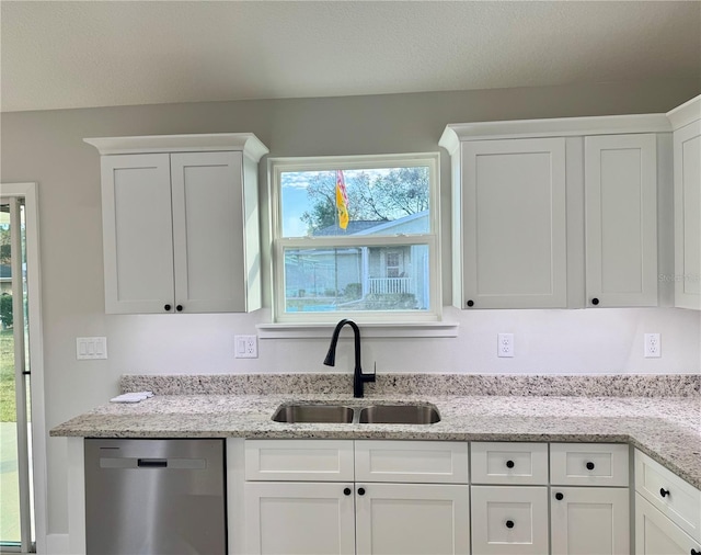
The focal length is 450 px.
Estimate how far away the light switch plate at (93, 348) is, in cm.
248.0
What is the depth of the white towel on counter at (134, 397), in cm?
230.9
